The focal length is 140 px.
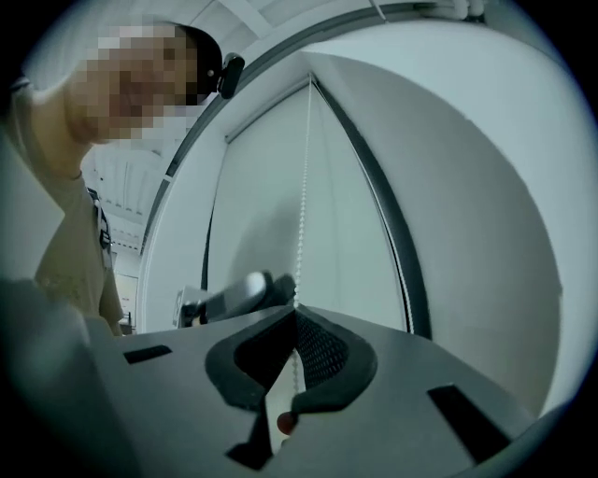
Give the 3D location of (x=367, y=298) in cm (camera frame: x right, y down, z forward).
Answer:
(13.3, 11.1, 23.4)

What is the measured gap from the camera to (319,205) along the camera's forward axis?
13.59 inches

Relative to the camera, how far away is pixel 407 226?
22.1 centimetres

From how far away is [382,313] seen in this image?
8.35 inches

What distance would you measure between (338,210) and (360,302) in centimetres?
20.2

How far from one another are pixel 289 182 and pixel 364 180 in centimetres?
22.7

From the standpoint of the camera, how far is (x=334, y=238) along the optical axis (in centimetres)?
30.1

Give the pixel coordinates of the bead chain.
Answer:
(300, 248)

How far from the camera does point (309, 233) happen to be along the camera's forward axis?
1.100 feet

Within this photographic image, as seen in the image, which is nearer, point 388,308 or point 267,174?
point 388,308

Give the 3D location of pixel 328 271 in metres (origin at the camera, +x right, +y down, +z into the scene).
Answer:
(0.068, 0.070, 0.289)

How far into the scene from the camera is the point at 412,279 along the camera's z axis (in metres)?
0.199

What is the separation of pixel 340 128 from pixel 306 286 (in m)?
0.486

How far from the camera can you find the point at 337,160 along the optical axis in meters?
0.353

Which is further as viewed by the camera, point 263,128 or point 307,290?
point 263,128

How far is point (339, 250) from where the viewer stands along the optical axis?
0.946 ft

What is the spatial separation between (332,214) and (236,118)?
3.568ft

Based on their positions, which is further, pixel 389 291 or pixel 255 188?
pixel 255 188
